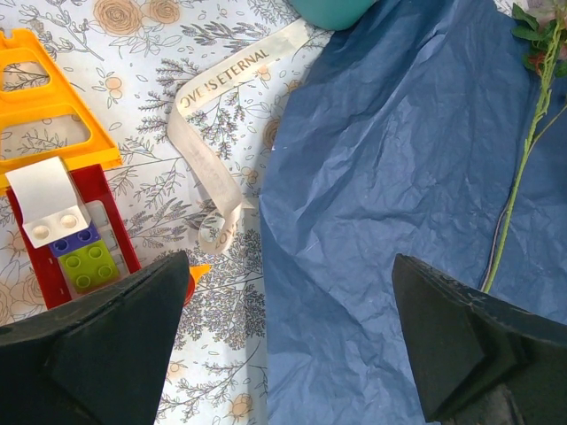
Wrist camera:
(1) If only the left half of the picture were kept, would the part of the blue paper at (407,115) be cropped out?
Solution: Yes.
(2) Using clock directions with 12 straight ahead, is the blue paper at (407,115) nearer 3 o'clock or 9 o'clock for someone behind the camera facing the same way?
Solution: 3 o'clock.
